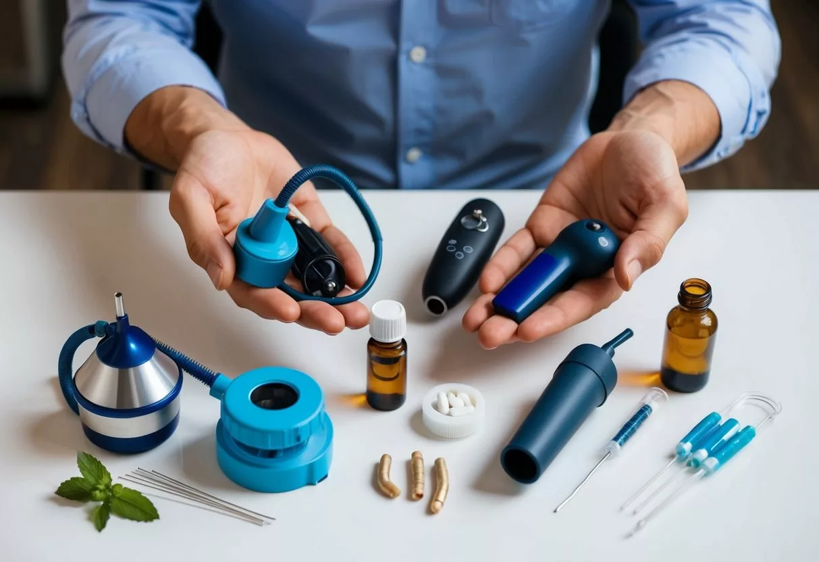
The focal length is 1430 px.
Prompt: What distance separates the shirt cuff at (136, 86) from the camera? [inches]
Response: Approximately 46.5 inches.

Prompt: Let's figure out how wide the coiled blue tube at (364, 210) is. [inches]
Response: Approximately 3.0 inches.

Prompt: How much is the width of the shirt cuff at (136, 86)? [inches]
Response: Approximately 4.6 inches.

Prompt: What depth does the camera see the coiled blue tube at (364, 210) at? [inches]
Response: Approximately 38.3 inches.

